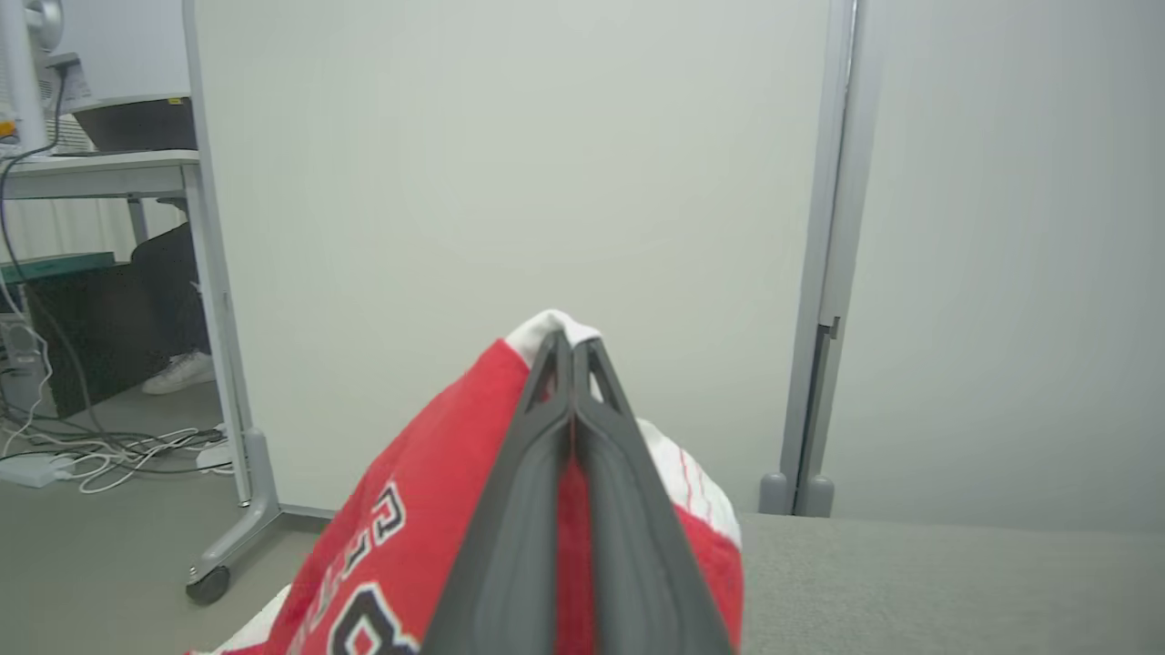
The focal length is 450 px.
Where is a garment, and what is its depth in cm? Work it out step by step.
Location: (164, 256)
Edges: (159, 234), (179, 354)
Apparent span = sqrt((179 - 159)**2 + (354 - 234)**2) = 122 px
Actual span ~ 40.5 cm
Depth = focal length * actual span / apparent span = 450 * 40.5 / 122 = 149.4 cm
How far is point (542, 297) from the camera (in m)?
0.70
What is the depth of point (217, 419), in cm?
131.3
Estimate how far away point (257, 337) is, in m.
0.80
